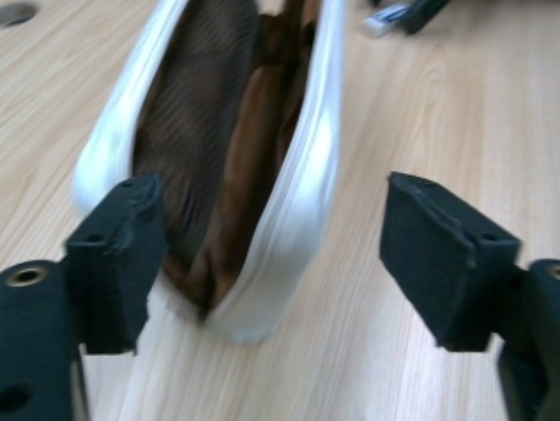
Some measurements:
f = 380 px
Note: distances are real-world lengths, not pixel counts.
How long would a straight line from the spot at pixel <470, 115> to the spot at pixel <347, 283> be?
About 6.3 in apart.

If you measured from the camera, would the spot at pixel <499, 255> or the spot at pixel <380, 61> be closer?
I'd say the spot at pixel <499, 255>.

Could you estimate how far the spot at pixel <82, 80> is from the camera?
11.5 in or so.

